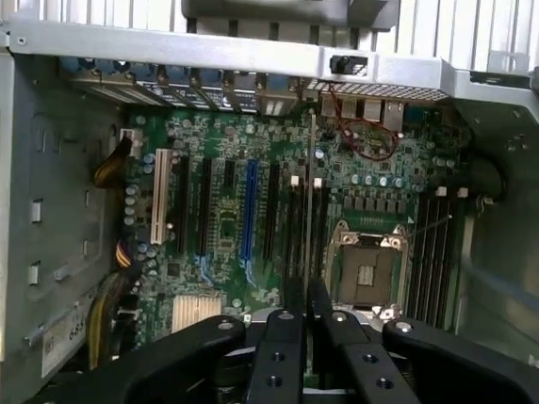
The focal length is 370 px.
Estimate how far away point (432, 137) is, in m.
0.351
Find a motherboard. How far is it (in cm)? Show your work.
Position in the image: (220, 218)
Endpoints: (122, 225), (415, 225)
Size in pixels = 415 - 122 = 293 px
Physical size: about 27.6 cm
Distance = focal length * physical size / size in pixels = 370 * 27.6 / 293 = 34.9 cm
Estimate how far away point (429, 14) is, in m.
0.364
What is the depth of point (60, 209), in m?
0.249
